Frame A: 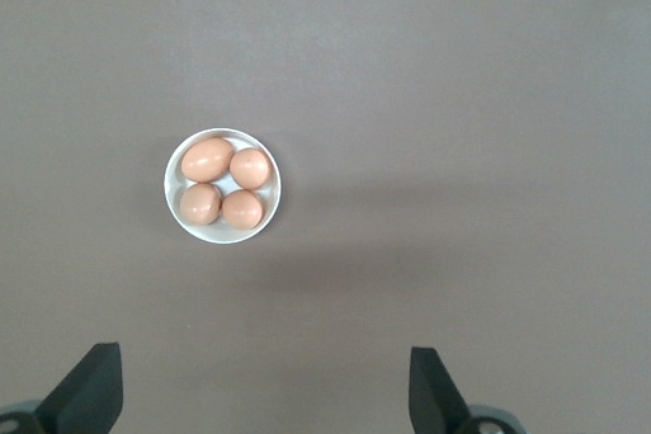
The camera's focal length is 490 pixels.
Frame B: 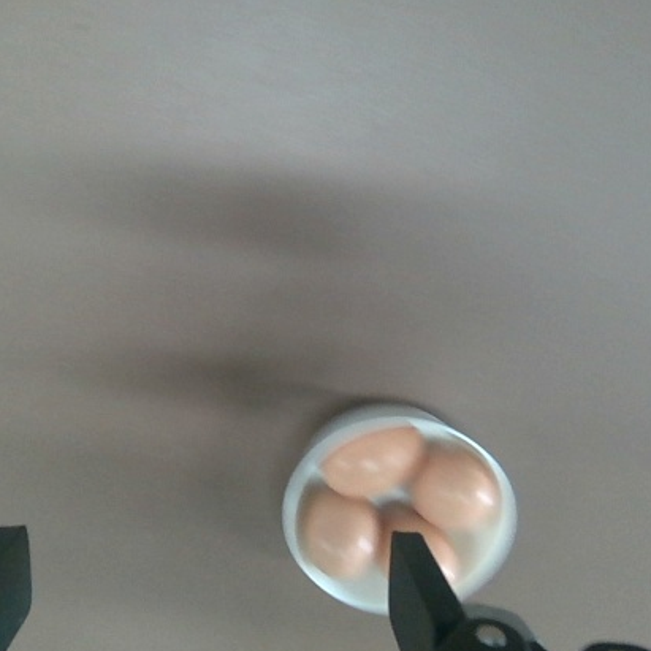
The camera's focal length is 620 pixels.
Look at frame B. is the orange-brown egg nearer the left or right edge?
Right

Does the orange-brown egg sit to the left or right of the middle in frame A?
Left

